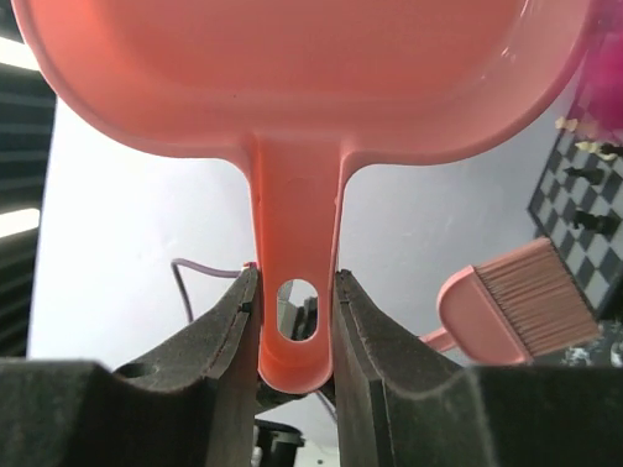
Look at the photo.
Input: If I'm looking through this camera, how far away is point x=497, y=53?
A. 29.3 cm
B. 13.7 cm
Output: B
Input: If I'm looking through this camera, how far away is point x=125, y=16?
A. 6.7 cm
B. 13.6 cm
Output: B
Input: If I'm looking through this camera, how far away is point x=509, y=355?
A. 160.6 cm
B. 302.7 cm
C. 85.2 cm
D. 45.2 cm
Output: D
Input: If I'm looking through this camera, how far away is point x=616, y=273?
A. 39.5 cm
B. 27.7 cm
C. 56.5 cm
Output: C
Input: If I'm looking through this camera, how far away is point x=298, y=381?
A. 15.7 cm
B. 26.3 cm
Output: A
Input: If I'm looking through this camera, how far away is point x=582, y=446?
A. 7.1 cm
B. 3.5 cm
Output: B
